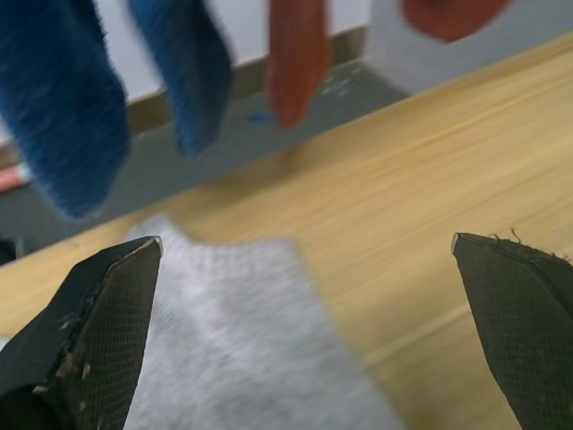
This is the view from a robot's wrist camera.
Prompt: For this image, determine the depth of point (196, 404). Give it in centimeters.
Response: That's 12.5 cm.

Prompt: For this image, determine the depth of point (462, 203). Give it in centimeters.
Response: That's 16.7 cm.

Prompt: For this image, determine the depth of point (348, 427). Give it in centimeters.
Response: That's 12.0 cm.

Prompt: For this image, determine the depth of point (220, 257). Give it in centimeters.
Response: That's 14.8 cm.

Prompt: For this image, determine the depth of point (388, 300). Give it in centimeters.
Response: That's 14.6 cm.

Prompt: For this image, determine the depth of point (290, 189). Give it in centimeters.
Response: That's 17.5 cm.

